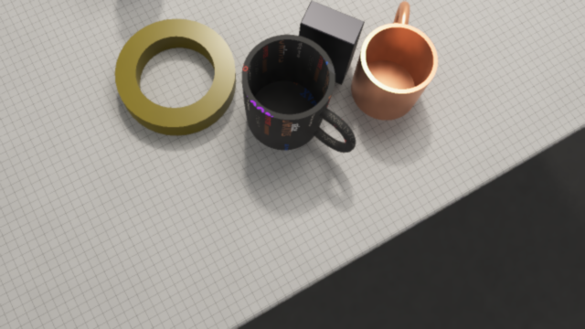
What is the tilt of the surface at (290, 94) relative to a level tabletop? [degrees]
0 degrees

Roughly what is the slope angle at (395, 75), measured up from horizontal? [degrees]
0 degrees

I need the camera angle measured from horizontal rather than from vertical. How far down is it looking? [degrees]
73 degrees

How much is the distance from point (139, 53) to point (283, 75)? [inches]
6 inches

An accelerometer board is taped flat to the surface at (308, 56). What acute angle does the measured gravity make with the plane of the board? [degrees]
1 degree

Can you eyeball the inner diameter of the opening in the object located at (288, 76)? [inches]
3 inches

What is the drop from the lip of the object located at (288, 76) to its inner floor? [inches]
3 inches

